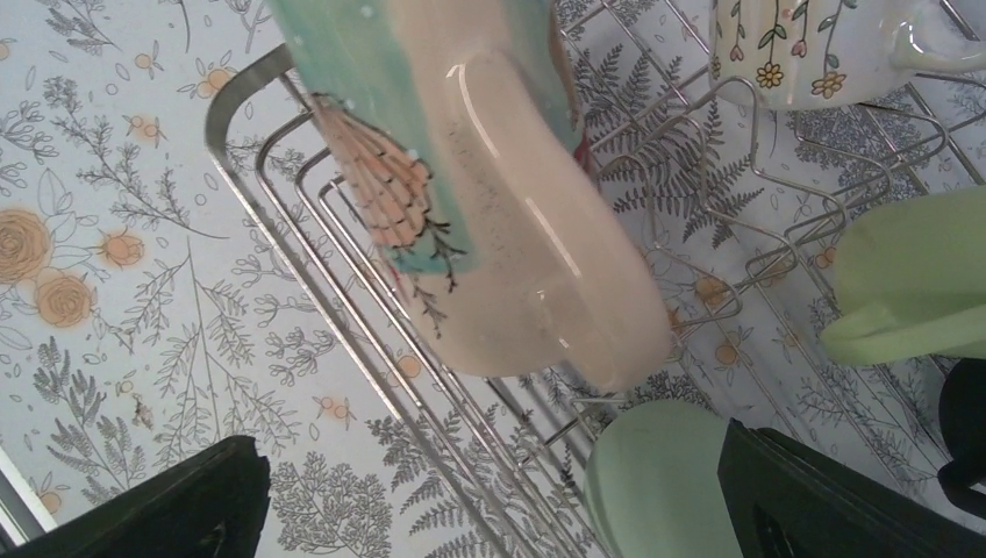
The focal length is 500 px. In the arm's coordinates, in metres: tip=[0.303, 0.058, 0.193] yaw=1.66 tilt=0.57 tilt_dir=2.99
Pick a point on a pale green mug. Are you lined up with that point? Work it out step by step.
Pale green mug: at (908, 267)
Spot straight below the gripper: (461, 382)
Offset right in the image ≈ 0.201 m
Offset up in the image ≈ 0.054 m
Image right, in the arm's axes = (cos(yaw), sin(yaw)) = (cos(1.66), sin(1.66)) = (-0.089, 0.996)
Image up, in the arm's axes = (-sin(yaw), cos(yaw)) = (-0.996, -0.089)
Move = offset right × image right + offset up × image up = 0.201 × (-0.089, 0.996) + 0.054 × (-0.996, -0.089) = (-0.072, 0.195) m
New position = tip + move = (0.303, 0.058) + (-0.072, 0.195) = (0.231, 0.253) m
Length of the move = √((-0.072)² + 0.195²) = 0.208 m
Lined up (within 0.02 m)? 0.208 ≥ 0.02, so no
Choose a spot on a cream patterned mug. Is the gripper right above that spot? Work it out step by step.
Cream patterned mug: at (827, 52)
Spot straight below the gripper: (461, 382)
Offset right in the image ≈ 0.142 m
Offset up in the image ≈ 0.137 m
Image right, in the arm's axes = (cos(yaw), sin(yaw)) = (cos(1.66), sin(1.66)) = (-0.089, 0.996)
Image up, in the arm's axes = (-sin(yaw), cos(yaw)) = (-0.996, -0.089)
Move = offset right × image right + offset up × image up = 0.142 × (-0.089, 0.996) + 0.137 × (-0.996, -0.089) = (-0.149, 0.129) m
New position = tip + move = (0.303, 0.058) + (-0.149, 0.129) = (0.154, 0.187) m
Length of the move = √((-0.149)² + 0.129²) = 0.197 m
Lined up (within 0.02 m)? 0.197 ≥ 0.02, so no
